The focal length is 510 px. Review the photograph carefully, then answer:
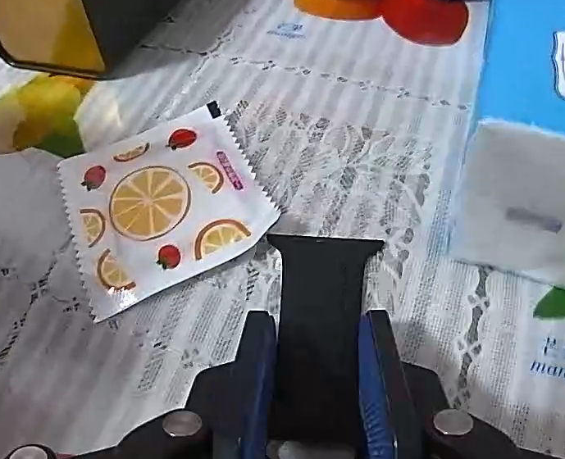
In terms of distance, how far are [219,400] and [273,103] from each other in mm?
123

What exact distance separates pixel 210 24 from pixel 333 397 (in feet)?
0.579

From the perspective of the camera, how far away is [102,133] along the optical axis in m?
0.185

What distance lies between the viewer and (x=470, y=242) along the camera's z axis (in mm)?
130

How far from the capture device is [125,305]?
0.140m

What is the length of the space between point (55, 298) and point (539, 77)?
0.146 m

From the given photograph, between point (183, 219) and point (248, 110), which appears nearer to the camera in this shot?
point (183, 219)

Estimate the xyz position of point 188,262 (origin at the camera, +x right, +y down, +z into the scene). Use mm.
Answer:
(-27, 10, 145)

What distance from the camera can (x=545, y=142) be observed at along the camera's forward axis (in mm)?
95

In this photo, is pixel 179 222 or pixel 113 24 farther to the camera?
pixel 113 24

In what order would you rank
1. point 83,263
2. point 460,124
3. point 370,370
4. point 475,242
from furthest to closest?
point 460,124, point 83,263, point 475,242, point 370,370

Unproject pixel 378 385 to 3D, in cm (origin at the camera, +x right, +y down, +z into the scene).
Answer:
(1.8, 3.1, 9.4)

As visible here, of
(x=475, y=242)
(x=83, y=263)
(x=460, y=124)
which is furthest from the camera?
(x=460, y=124)

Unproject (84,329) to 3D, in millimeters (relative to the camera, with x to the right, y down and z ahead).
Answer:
(-57, 29, 136)

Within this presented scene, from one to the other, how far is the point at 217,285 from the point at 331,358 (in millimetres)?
39

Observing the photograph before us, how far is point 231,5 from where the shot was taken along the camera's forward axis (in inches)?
9.05

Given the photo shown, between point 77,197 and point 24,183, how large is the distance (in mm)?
28

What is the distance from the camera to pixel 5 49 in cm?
21.4

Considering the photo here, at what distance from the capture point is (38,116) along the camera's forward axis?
19.5 cm

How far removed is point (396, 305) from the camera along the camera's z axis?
0.133 meters

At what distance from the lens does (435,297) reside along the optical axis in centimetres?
13.3

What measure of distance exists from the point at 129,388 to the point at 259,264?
0.051 m

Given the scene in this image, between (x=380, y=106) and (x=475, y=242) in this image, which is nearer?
(x=475, y=242)
